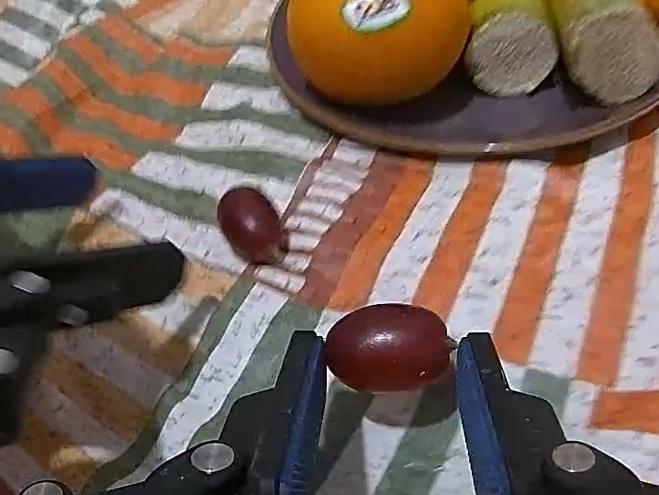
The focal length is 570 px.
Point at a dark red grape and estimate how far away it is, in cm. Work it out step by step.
Location: (251, 225)
Endpoints: (228, 189), (275, 263)
Size in the image = √((275 - 228)² + (263 - 189)²) = 88 px
Actual size ≈ 2.8 cm
Depth = focal length × actual size / size in the image = 570 × 2.8 / 88 = 18.1 cm
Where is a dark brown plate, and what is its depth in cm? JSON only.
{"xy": [494, 133], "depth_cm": 18.9}
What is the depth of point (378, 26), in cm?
17.3
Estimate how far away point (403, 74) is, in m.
0.185
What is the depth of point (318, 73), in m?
0.193
